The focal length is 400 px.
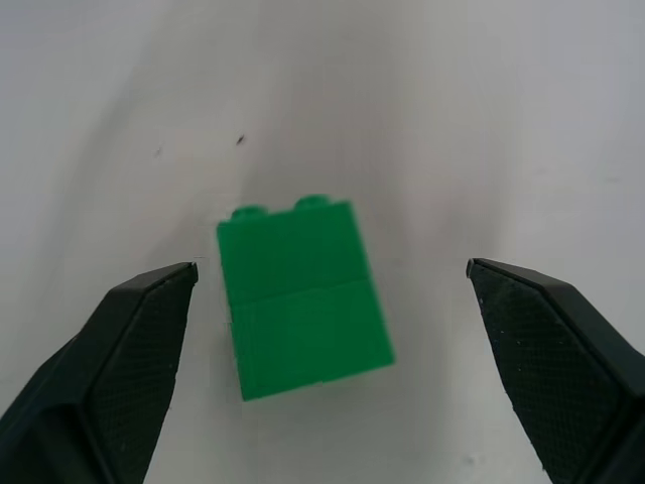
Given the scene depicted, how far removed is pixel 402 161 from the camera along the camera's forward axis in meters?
0.136

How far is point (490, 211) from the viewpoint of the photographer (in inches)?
5.15

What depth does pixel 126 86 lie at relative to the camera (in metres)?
0.143

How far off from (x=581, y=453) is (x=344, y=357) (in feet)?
0.149

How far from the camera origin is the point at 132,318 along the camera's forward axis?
0.067 metres

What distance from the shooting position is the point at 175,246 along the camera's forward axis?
0.122 meters

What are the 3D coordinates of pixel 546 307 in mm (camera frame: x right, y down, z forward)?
(41, 12, 70)

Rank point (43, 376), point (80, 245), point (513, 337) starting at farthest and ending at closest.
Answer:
point (80, 245) → point (513, 337) → point (43, 376)

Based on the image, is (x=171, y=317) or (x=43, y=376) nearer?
(x=43, y=376)

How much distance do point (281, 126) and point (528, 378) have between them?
10.6cm

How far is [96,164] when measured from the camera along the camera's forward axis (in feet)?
0.433

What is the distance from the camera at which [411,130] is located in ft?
0.464

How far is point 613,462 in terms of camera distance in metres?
0.058

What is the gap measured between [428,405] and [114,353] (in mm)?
72

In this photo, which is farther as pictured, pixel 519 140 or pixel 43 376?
pixel 519 140

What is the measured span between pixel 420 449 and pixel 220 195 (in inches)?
3.63

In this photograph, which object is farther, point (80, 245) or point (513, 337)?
point (80, 245)

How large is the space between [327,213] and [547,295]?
0.052 metres

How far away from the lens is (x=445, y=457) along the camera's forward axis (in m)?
0.094

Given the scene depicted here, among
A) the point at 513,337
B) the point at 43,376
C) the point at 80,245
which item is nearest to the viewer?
the point at 43,376

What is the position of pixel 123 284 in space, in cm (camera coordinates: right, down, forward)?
(-3.8, 0.9, 7.7)

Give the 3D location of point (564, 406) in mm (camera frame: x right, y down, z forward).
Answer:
(41, 28, 66)

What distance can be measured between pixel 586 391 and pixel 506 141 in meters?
0.103
